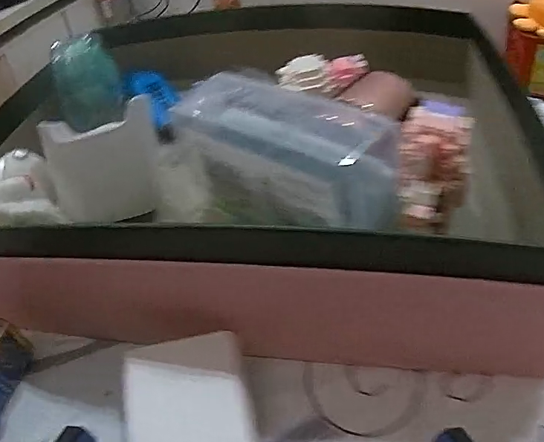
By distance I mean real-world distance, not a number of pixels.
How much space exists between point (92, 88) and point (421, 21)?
216mm

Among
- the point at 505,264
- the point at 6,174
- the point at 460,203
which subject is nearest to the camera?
the point at 505,264

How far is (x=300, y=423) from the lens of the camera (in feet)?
0.443

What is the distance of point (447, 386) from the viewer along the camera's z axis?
138 mm

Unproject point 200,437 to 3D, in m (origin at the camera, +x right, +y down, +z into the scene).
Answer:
(-0.020, 0.060, 0.117)

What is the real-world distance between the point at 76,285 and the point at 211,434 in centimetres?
6.9

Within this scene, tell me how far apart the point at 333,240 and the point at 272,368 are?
0.059 metres

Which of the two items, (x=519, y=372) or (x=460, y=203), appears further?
(x=460, y=203)

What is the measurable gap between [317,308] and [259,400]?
0.129ft

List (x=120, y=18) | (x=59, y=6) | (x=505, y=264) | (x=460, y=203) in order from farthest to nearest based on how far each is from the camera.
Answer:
1. (x=120, y=18)
2. (x=59, y=6)
3. (x=460, y=203)
4. (x=505, y=264)

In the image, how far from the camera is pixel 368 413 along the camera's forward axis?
0.135m

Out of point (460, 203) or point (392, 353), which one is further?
point (460, 203)

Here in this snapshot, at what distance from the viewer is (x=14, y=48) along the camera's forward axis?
88.4cm

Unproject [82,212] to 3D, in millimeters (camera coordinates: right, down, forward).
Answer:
(-86, -7, 198)

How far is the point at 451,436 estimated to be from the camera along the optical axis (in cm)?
9.3

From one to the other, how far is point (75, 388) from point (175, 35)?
10.11 inches

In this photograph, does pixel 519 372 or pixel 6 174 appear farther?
pixel 6 174

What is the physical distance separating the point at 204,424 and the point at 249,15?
271 millimetres

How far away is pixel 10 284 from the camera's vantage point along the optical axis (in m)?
0.152

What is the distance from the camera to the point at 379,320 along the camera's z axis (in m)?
0.130

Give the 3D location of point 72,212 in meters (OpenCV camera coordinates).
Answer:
(-0.091, -0.006, 0.197)

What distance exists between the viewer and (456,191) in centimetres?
15.9

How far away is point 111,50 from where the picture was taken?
1.065 feet
